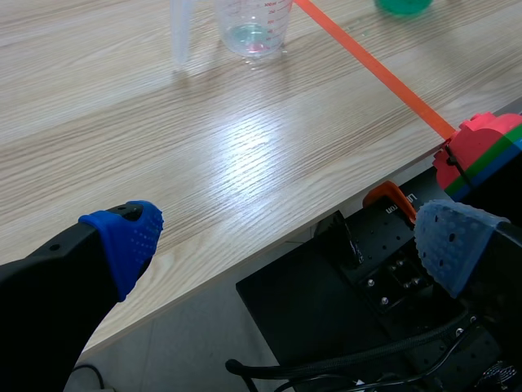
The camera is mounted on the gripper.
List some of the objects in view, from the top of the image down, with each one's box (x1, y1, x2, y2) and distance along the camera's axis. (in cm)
orange tape strip: [294, 0, 455, 140]; 34.0 cm
clear plastic measuring cup: [215, 0, 293, 57]; 32.0 cm

